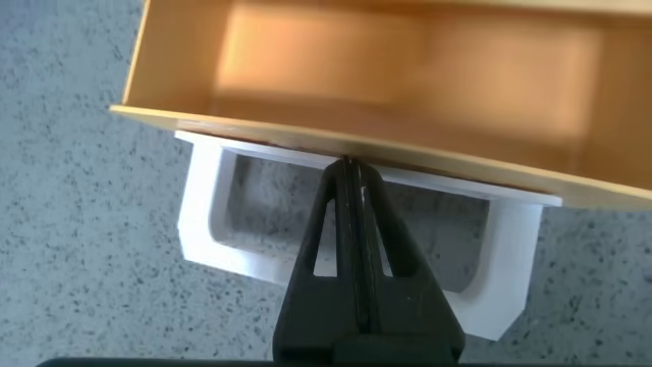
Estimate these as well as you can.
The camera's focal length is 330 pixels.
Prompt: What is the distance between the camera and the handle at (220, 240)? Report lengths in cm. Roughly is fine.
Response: 15

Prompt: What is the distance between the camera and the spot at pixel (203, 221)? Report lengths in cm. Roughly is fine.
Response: 15

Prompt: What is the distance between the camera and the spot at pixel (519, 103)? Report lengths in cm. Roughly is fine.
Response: 14

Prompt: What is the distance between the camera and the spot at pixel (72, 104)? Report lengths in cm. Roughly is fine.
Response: 22

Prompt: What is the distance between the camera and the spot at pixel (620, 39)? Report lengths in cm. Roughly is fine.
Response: 13

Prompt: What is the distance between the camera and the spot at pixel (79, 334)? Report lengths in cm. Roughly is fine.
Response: 20

